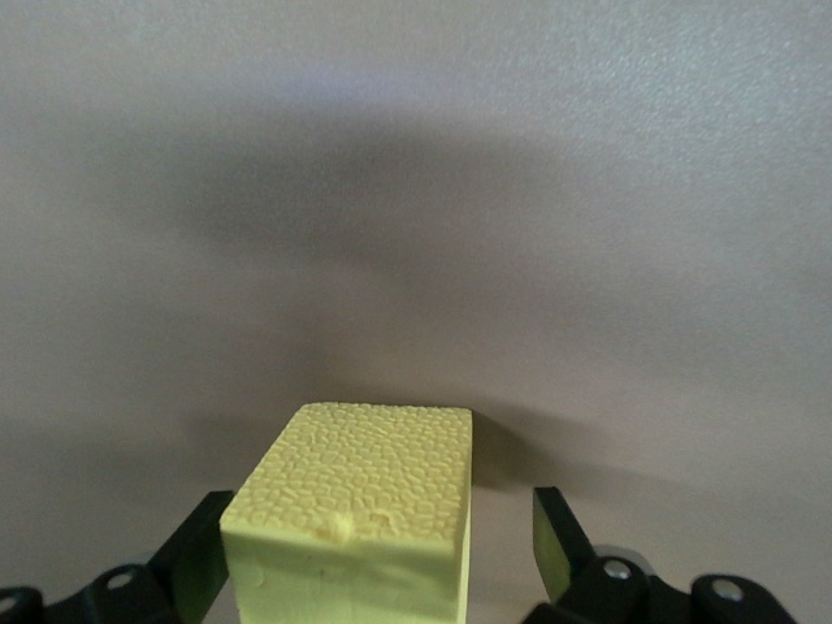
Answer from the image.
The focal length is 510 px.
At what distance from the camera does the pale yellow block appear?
117 mm.
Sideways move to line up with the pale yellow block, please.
Left by 6 mm.
